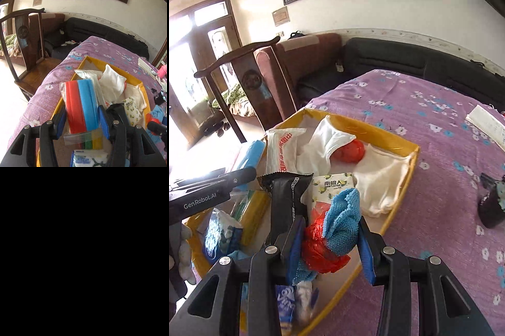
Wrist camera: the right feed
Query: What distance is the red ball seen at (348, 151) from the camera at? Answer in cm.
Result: 22.6 centimetres
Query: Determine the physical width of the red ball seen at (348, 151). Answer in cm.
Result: 3.2 centimetres
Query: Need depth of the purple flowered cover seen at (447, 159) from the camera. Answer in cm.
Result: 22.4 centimetres
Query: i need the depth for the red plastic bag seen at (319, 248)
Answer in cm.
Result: 9.4 centimetres
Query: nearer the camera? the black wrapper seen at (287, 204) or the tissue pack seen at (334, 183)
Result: The black wrapper
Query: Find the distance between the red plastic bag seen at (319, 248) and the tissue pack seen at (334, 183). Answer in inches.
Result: 4.4 inches
